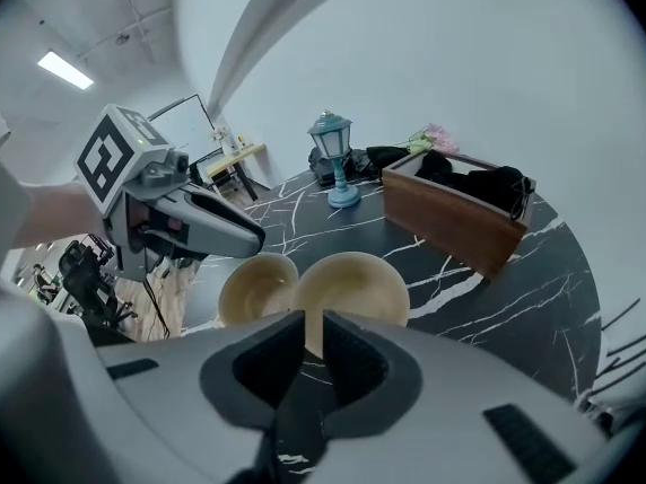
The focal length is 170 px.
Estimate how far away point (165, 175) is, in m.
0.125
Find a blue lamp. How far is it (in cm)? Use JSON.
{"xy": [331, 130], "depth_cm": 26.3}
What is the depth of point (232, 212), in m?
0.184
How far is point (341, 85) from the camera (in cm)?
56.2
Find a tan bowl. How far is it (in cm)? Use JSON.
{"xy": [354, 282], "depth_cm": 20.3}
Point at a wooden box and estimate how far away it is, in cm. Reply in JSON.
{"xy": [462, 226], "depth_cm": 16.9}
